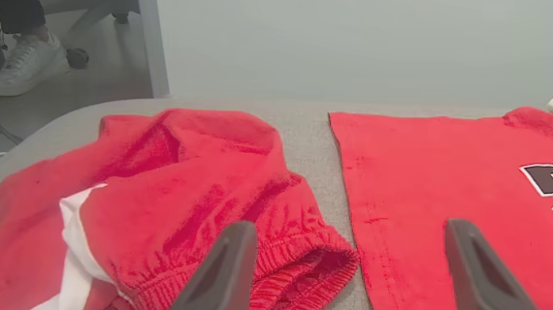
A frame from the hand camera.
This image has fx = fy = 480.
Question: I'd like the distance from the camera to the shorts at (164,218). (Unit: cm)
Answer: 25.2cm.

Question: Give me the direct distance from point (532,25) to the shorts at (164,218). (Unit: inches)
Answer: 27.6in.

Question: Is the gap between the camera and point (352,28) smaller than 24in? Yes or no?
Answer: No.

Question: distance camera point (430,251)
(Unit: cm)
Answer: 27.0cm.

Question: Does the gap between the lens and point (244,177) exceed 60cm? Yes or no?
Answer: No.

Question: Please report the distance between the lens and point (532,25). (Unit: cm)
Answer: 72.4cm.

